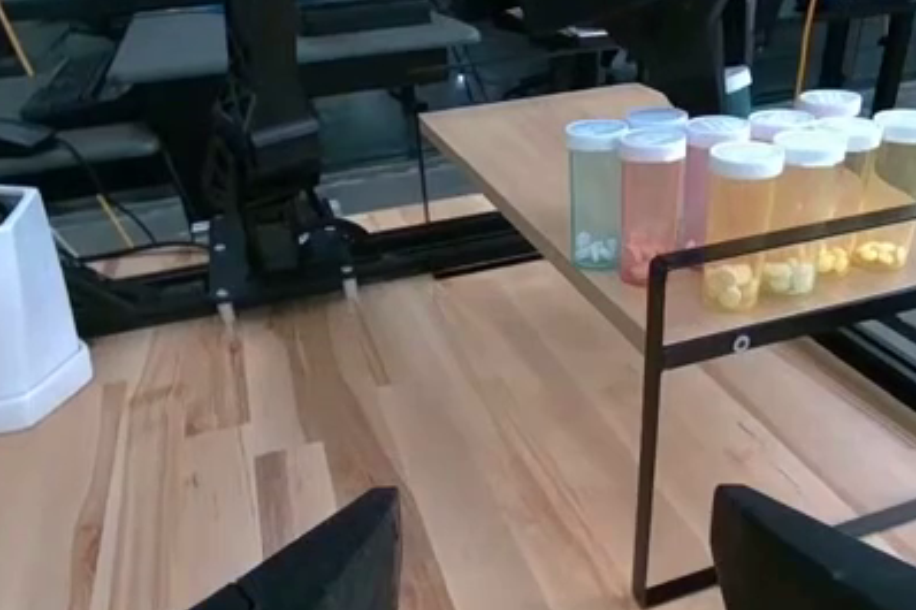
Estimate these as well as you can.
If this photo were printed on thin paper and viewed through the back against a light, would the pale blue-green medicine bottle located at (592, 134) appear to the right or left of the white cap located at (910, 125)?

right

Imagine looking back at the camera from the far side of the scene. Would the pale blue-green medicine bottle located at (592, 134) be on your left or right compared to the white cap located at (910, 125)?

right

